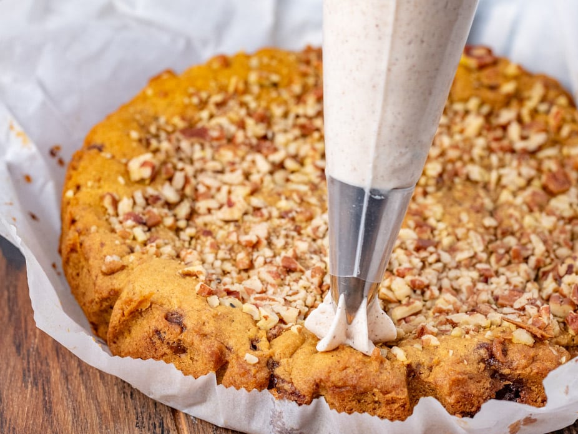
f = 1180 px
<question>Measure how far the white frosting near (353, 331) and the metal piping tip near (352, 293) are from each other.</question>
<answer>16 millimeters.</answer>
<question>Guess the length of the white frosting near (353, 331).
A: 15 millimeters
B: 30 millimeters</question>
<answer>B</answer>
